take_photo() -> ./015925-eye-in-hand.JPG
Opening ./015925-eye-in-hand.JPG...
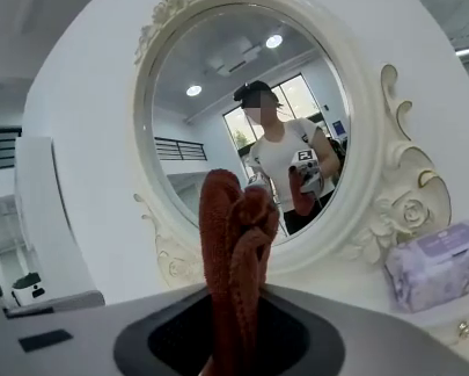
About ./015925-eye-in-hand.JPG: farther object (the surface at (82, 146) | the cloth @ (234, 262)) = the surface at (82, 146)
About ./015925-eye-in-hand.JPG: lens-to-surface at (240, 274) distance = 3.3 inches
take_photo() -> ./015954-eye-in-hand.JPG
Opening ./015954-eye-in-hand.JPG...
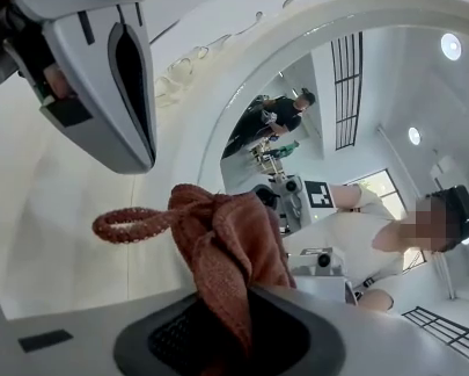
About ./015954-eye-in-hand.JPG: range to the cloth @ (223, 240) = 3.8 inches
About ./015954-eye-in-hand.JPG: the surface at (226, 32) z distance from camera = 10.3 inches
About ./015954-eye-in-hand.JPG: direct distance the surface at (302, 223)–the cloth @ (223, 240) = 8.0 inches
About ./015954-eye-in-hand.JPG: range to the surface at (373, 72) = 131.6 inches
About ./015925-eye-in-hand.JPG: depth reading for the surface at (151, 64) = 15.4 inches
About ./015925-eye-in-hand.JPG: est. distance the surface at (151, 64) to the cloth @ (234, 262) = 20.8 inches
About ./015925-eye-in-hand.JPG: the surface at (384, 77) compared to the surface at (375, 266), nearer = the surface at (384, 77)
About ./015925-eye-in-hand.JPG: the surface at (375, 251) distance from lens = 9.1 inches
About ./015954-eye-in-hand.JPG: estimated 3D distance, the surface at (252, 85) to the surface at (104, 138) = 8.0 inches
